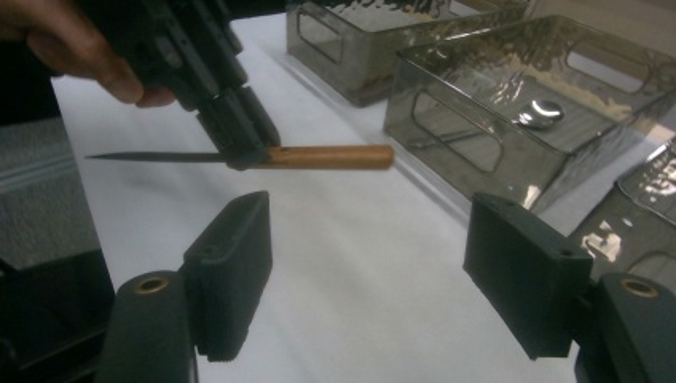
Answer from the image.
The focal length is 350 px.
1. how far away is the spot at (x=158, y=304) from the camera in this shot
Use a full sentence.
The spot at (x=158, y=304) sits 59 millimetres from the camera.
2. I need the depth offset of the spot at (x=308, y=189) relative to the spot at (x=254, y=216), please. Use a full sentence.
Relative to the spot at (x=254, y=216), the spot at (x=308, y=189) is further back by 185 millimetres.
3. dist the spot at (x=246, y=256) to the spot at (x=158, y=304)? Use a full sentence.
Taking depth into account, the spot at (x=246, y=256) and the spot at (x=158, y=304) are 21 millimetres apart.
